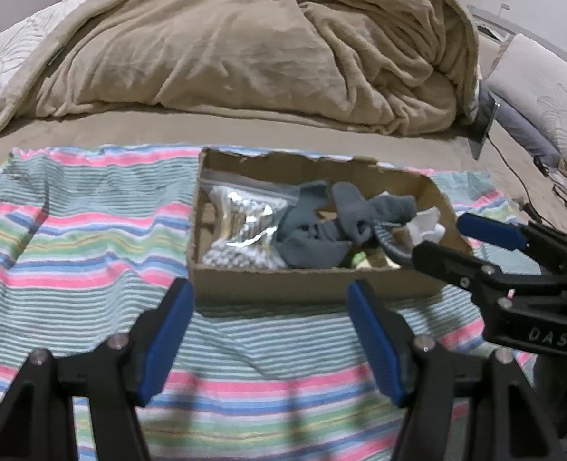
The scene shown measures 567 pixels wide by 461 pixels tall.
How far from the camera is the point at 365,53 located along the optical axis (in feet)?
1.480

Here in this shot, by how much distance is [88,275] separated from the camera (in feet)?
0.732

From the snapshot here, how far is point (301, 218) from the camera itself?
0.249 meters

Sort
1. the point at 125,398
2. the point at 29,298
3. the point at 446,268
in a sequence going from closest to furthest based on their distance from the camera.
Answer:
the point at 125,398, the point at 446,268, the point at 29,298

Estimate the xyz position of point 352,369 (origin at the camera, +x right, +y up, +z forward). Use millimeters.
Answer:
(61, -121, 230)

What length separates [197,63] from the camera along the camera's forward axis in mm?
392

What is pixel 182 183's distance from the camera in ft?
0.974

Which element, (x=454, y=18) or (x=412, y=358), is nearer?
(x=412, y=358)

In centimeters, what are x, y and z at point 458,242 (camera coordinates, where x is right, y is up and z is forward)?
(17.9, -1.5, 25.9)

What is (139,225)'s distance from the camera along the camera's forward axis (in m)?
0.275

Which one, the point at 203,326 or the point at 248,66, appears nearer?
the point at 203,326

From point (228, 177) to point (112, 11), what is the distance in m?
0.506

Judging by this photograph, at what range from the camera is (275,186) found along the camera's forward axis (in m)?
0.256

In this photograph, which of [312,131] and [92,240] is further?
[312,131]

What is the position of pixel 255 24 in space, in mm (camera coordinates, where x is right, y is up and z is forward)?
(-43, 350, 408)

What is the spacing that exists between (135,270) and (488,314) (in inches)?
9.40

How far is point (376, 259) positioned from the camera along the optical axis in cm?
22.7

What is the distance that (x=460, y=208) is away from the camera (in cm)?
38.8

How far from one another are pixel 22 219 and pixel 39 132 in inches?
9.61

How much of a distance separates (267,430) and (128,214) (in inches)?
9.88

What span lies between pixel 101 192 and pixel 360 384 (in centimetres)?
33.2

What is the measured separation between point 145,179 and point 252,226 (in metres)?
0.162

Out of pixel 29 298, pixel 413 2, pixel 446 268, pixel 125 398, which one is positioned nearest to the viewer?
pixel 125 398
